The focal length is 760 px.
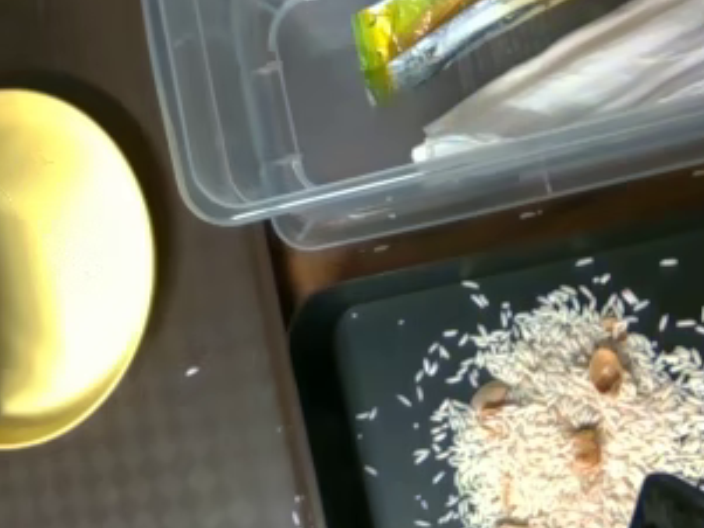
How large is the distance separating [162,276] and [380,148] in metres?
0.12

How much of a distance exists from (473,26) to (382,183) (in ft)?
0.30

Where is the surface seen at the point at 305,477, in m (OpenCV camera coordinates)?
(-0.022, 0.098, 0.346)

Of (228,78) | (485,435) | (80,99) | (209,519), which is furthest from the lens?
(80,99)

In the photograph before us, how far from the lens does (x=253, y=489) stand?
35.4cm

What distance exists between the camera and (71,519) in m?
0.38

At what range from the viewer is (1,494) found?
1.264 ft

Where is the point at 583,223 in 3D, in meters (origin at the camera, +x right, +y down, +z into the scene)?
(0.094, -0.017, 0.331)

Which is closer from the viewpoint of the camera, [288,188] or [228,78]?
[228,78]

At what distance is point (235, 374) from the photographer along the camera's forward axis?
35.8cm

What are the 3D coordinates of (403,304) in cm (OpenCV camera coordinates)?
(2.2, 1.8, 34.4)

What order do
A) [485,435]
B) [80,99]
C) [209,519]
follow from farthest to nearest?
[80,99]
[209,519]
[485,435]

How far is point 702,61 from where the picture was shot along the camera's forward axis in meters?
0.30

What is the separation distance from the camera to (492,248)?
1.111 ft

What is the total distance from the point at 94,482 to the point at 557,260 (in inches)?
9.73

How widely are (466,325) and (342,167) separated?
0.293 feet

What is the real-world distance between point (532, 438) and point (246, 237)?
0.15 m

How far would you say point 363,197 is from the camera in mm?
281

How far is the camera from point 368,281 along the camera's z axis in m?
0.34

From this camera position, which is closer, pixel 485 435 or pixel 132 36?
pixel 485 435

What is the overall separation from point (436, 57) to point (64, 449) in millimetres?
265

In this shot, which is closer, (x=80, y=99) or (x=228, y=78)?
(x=228, y=78)

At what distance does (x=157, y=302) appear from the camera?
369 millimetres
